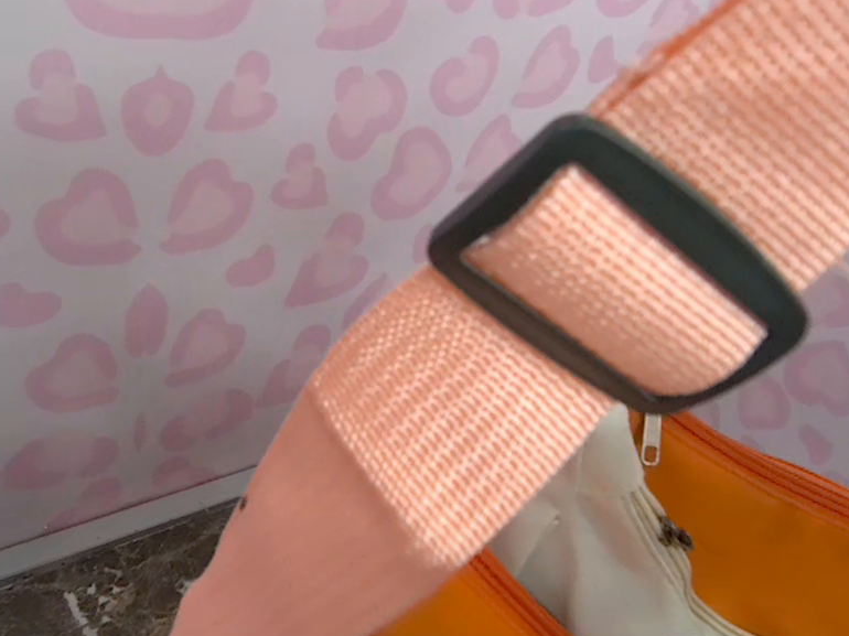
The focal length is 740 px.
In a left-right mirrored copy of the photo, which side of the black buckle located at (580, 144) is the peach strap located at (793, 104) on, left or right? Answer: left
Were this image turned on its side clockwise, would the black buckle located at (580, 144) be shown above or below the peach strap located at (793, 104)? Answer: above
